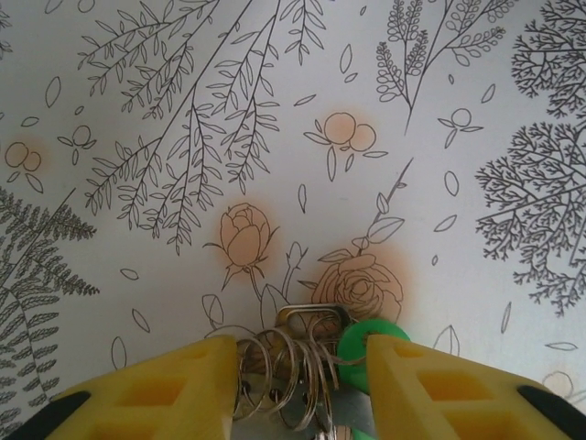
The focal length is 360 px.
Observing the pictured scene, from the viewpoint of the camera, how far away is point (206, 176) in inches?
4.49

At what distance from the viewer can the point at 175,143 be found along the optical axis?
11.5 cm

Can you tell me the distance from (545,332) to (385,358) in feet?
0.191

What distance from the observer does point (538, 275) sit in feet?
0.338

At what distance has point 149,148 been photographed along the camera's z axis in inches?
4.58

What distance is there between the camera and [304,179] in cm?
11.1

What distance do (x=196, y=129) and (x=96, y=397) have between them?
80 mm

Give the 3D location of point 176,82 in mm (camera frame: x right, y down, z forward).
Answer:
(-39, -45, 116)

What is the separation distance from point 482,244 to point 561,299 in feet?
0.088

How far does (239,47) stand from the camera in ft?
0.377

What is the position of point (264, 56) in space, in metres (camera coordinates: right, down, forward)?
(-0.010, -0.053, 0.114)

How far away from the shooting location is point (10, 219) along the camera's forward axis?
0.120 m

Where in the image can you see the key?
(365, 346)

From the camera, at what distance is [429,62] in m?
0.109
